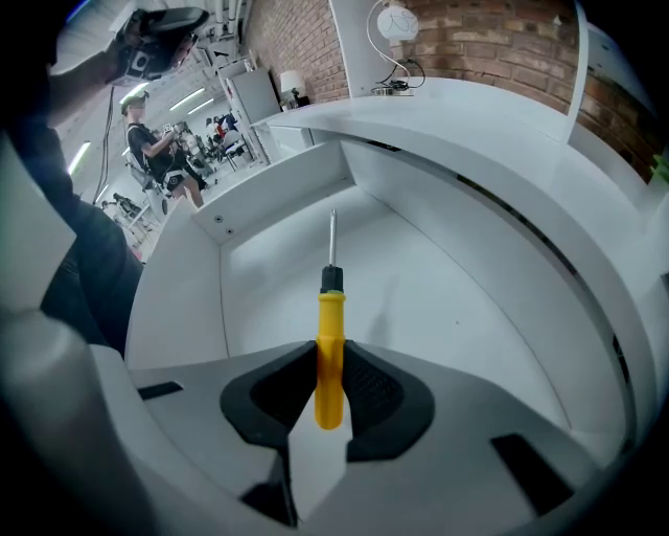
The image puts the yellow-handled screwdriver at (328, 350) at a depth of 10.0 centimetres.
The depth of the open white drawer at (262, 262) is 21.9 centimetres.
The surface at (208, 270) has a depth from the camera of 20.7 centimetres.
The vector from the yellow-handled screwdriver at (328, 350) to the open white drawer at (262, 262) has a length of 17.0 centimetres.
